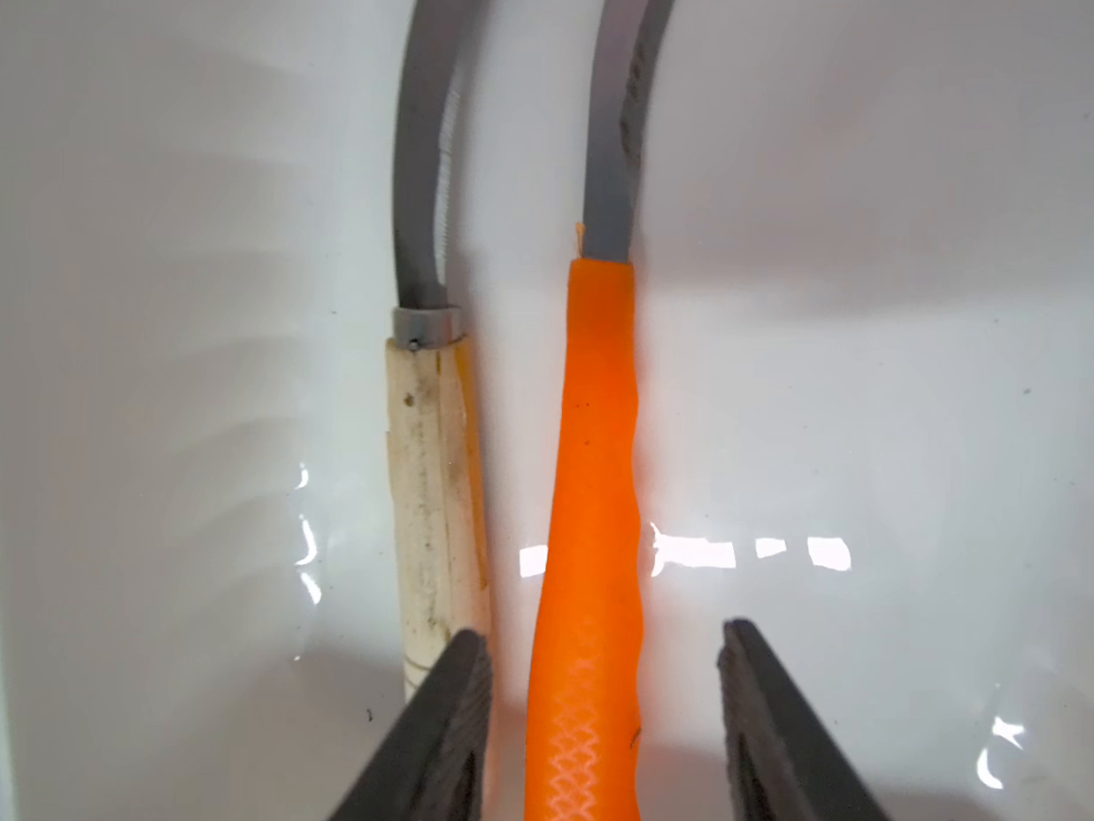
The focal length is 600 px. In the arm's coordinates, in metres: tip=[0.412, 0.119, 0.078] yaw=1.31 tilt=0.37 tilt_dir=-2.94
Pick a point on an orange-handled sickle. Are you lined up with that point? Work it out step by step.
Orange-handled sickle: pixel (590, 547)
Spot straight below the gripper: (647, 521)
Gap right in the picture ≈ -0.013 m
Gap up in the picture ≈ -0.003 m
Picture right, in the arm's axes = (cos(yaw), sin(yaw)) = (cos(1.31), sin(1.31)) = (0.258, 0.966)
Picture up, in the arm's axes = (-sin(yaw), cos(yaw)) = (-0.966, 0.258)
Move = gap right * picture right + gap up * picture up = -0.013 * (0.258, 0.966) + (-0.003) * (-0.966, 0.258) = (0.000, -0.013) m
Target = tip + move = (0.412, 0.119) + (0.000, -0.013) = (0.412, 0.106) m
Distance to move = sqrt(0.000^2 + (-0.013)^2) = 0.013 m
Lined up (within 0.02 m)? 0.013 < 0.02, so yes
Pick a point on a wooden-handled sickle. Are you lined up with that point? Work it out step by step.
Wooden-handled sickle: pixel (433, 474)
Spot straight below the gripper: (647, 521)
Gap right in the picture ≈ -0.052 m
Gap up in the picture ≈ 0.010 m
Picture right, in the arm's axes = (cos(yaw), sin(yaw)) = (cos(1.31), sin(1.31)) = (0.258, 0.966)
Picture up, in the arm's axes = (-sin(yaw), cos(yaw)) = (-0.966, 0.258)
Move = gap right * picture right + gap up * picture up = -0.052 * (0.258, 0.966) + 0.010 * (-0.966, 0.258) = (-0.023, -0.048) m
Target = tip + move = (0.412, 0.119) + (-0.023, -0.048) = (0.389, 0.071) m
Distance to move = sqrt((-0.023)^2 + (-0.048)^2) = 0.053 m
Lined up (within 0.02 m)? 0.053 >= 0.02, so no
